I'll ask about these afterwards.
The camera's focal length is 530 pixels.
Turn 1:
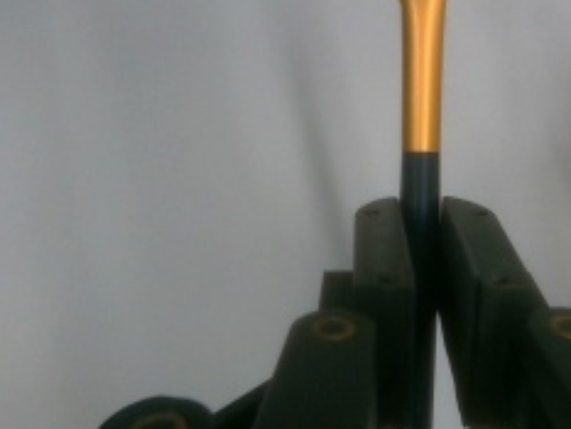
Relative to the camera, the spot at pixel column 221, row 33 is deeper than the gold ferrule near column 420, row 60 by twelve centimetres.
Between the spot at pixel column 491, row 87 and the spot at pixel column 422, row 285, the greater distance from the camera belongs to the spot at pixel column 491, row 87.
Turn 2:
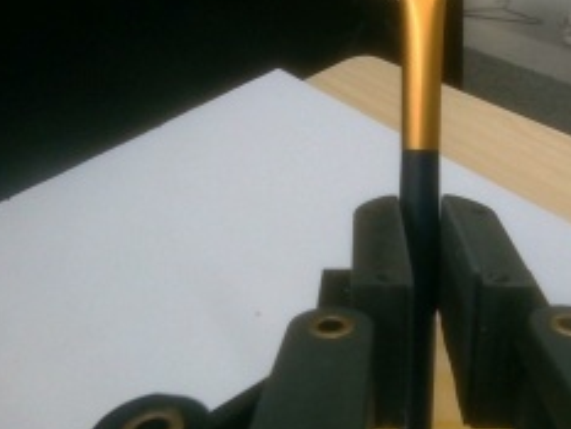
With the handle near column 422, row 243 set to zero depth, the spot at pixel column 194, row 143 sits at thirty-five centimetres.
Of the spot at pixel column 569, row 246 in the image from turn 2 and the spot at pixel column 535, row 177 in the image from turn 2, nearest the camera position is the spot at pixel column 569, row 246 in the image from turn 2.
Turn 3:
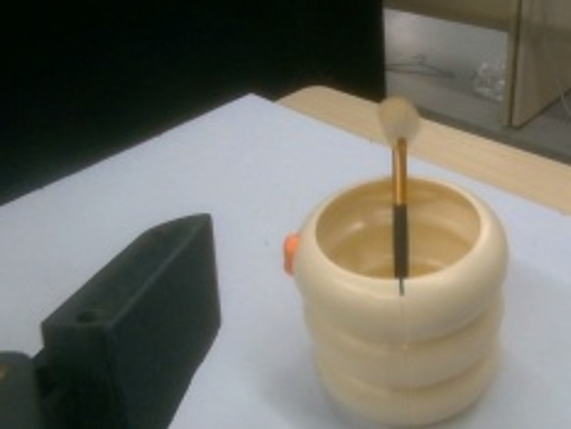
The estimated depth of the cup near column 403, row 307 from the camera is twenty-two centimetres.
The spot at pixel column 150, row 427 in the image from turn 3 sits eight centimetres from the camera.
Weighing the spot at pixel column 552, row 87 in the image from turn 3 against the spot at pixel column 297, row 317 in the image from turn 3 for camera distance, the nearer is the spot at pixel column 297, row 317 in the image from turn 3.
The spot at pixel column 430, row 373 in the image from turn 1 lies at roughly nine centimetres from the camera.
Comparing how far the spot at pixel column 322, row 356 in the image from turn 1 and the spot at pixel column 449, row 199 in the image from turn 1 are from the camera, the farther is the spot at pixel column 449, row 199 in the image from turn 1.
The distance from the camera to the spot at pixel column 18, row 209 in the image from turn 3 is fifty-one centimetres.
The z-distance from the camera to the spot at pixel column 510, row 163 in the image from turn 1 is eighteen centimetres.
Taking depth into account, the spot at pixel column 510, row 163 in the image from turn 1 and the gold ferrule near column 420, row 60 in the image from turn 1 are eleven centimetres apart.
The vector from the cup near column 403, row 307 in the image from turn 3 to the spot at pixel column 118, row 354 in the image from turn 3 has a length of sixteen centimetres.
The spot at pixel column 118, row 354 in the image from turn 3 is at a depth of seven centimetres.
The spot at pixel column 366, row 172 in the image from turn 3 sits forty-seven centimetres from the camera.
